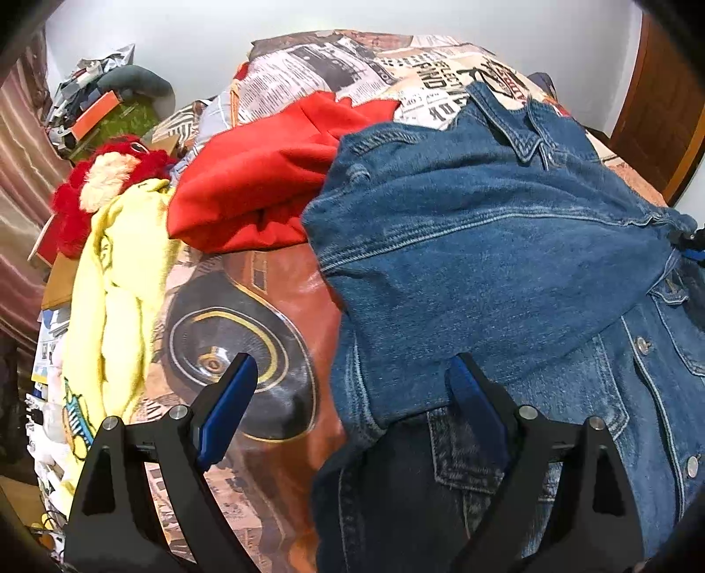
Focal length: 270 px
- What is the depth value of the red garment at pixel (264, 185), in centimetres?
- Approx. 20.7 centimetres
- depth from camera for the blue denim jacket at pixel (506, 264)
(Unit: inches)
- Approx. 5.6 inches
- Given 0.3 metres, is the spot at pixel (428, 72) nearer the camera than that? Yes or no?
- No
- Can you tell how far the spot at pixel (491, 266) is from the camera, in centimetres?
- Approx. 14.3 centimetres
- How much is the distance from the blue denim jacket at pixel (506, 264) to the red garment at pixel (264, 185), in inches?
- Approx. 7.5 inches
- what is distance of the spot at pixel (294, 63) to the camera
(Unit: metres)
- Approx. 0.386 metres
